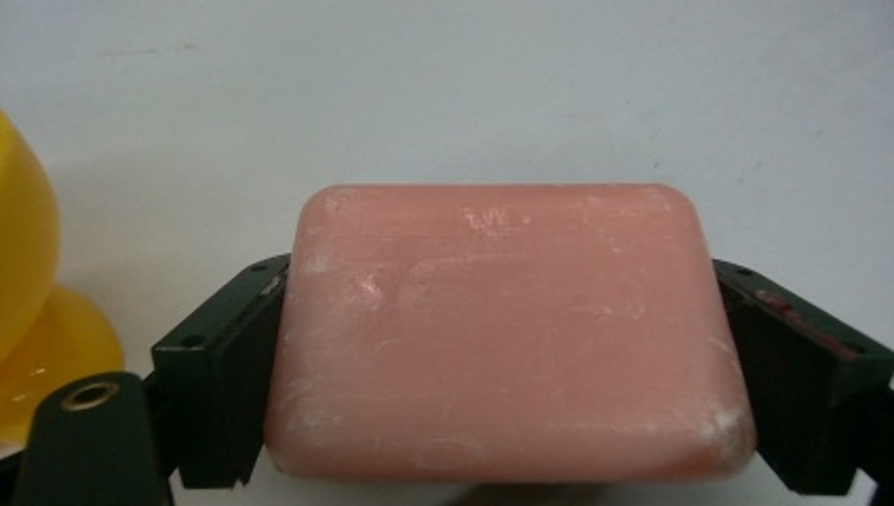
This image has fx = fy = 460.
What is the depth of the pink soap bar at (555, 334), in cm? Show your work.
Real size ≈ 7.2 cm
Edges: (281, 334), (728, 334)
Apparent size = 728 - 281 = 447 px
Distance from the camera = focal length × real size / apparent size = 460 × 7.2 / 447 = 7.4 cm
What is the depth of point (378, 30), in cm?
16.7
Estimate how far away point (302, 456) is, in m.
0.066
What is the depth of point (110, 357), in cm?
10.7
